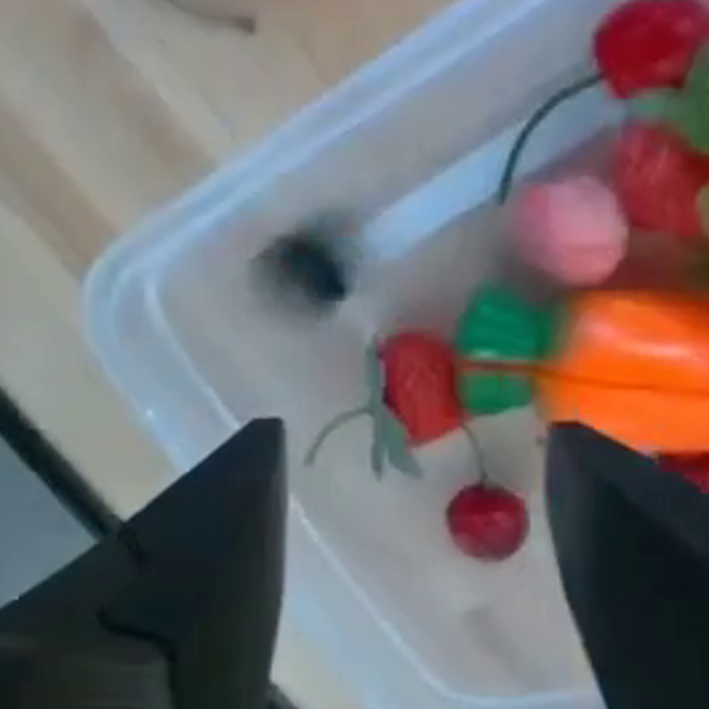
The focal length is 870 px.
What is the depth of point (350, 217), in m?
0.24
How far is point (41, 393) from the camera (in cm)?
31.6
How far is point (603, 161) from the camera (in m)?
0.21
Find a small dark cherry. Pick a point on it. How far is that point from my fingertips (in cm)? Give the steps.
Where the fingertips would meet: pixel (443, 462), depth ≈ 10.9 cm
Small dark cherry: pixel (489, 518), depth ≈ 25.8 cm
Forward = object depth - fingertip depth = 25.8 - 10.9 = 14.9 cm
Right of the fingertips ≈ 2.8 cm
Down from the fingertips ≈ 4.2 cm
Straight-line distance = sqrt(forward^2 + right^2 + down^2) = sqrt(14.9^2 + 2.8^2 + 4.2^2) = 15.7 cm
